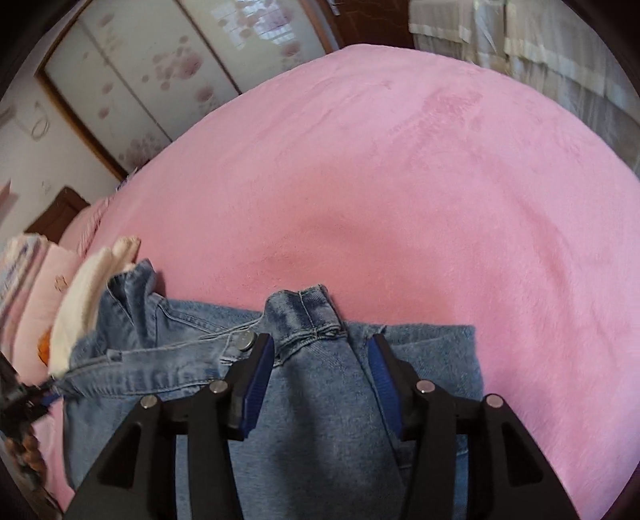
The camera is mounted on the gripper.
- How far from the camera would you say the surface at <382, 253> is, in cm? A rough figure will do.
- 17 cm
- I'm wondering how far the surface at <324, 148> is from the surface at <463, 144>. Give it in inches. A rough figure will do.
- 6 in
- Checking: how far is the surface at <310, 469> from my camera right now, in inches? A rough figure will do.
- 4 in
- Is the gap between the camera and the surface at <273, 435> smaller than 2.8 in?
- no
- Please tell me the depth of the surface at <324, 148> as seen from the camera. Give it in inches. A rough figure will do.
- 11 in
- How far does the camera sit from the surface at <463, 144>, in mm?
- 186 mm
